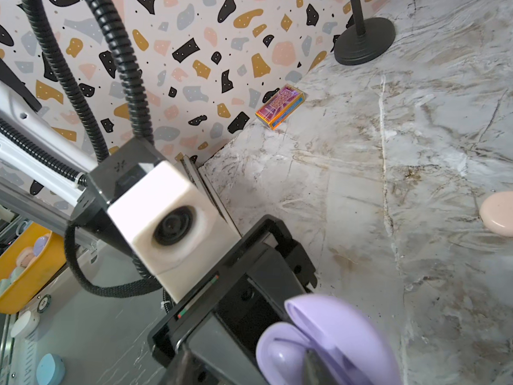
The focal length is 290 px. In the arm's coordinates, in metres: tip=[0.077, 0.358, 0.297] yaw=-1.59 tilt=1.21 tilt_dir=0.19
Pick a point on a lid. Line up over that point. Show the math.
Lid: pixel (334, 323)
Where the gripper would land: (273, 378)
Error right in the picture ≈ 0.029 m
Error up in the picture ≈ 0.012 m
Picture right, in the arm's axes = (cos(yaw), sin(yaw)) = (cos(-1.59), sin(-1.59)) = (-0.019, -1.000)
Picture up, in the arm's axes = (-sin(yaw), cos(yaw)) = (1.000, -0.019)
Move = error right · picture right + error up · picture up = 0.029 · (-0.019, -1.000) + 0.012 · (1.000, -0.019) = (0.011, -0.029) m
New position = tip + move = (0.077, 0.358) + (0.011, -0.029) = (0.088, 0.329) m
Length of the move = √(0.011² + (-0.029)²) = 0.031 m
Lined up to begin with (within 0.02 m)? 0.031 ≥ 0.02, so no
